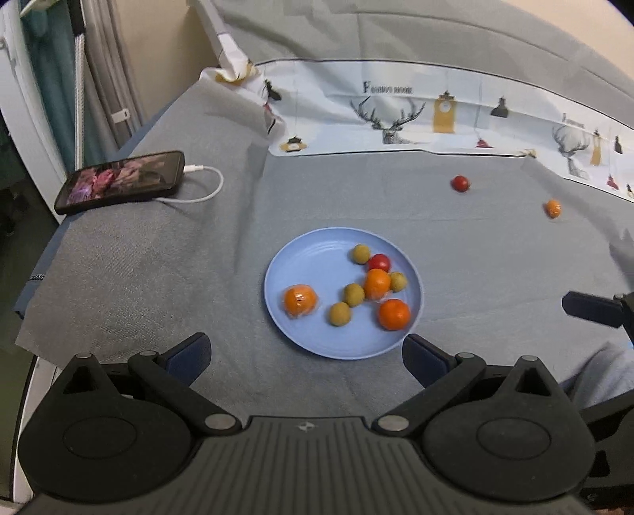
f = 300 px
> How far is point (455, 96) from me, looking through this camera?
57.3 centimetres.
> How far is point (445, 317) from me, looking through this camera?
34.9 centimetres.
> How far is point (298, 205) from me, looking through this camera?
48.5 centimetres.
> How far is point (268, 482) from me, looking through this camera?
4.2 centimetres.
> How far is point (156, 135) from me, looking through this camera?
32.9 centimetres.
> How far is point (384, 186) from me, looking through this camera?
51.8 centimetres.
